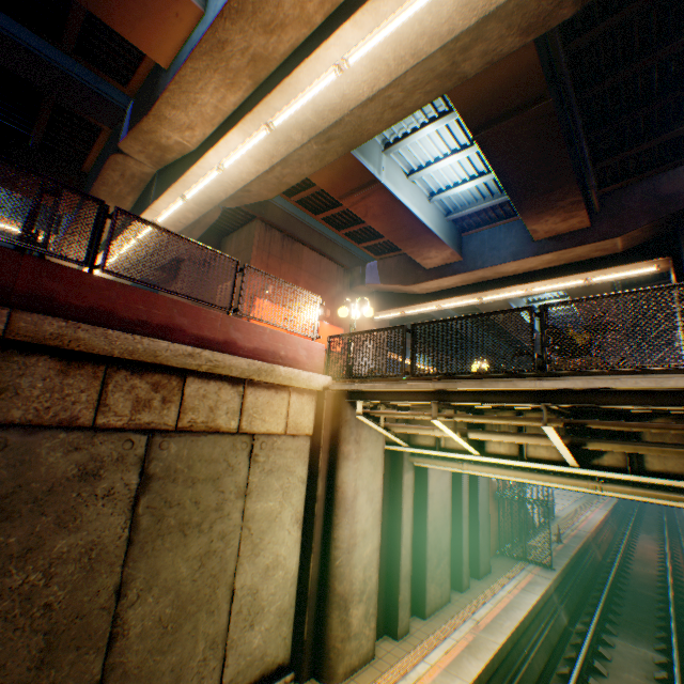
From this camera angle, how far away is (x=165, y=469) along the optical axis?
5.70 m

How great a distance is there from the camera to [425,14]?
242 inches

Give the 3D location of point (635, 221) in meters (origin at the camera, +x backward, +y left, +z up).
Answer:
(-13.14, -11.27, 4.62)

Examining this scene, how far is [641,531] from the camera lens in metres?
26.3

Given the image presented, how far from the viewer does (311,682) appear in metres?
6.98

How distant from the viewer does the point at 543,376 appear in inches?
223

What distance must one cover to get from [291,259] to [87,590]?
54.2 ft

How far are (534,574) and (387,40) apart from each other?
17681 millimetres

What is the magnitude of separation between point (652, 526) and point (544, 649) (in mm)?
27013

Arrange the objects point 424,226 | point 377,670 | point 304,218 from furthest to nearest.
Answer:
point 304,218, point 424,226, point 377,670

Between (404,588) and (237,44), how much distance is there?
13651mm

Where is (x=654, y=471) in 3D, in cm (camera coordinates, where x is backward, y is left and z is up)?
(-587, -537, -223)

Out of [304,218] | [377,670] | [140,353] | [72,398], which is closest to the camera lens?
[72,398]

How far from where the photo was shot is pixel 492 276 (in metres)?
17.5

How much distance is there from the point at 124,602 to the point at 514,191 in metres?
15.4

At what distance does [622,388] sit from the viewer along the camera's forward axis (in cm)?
487

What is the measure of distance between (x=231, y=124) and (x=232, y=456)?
843 cm

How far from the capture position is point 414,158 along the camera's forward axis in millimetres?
13492

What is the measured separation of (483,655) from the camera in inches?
325

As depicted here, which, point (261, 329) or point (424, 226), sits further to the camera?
point (424, 226)

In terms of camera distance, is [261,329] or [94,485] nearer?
[94,485]

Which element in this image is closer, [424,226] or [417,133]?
[417,133]

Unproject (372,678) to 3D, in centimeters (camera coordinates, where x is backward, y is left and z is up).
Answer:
(-722, -64, -710)
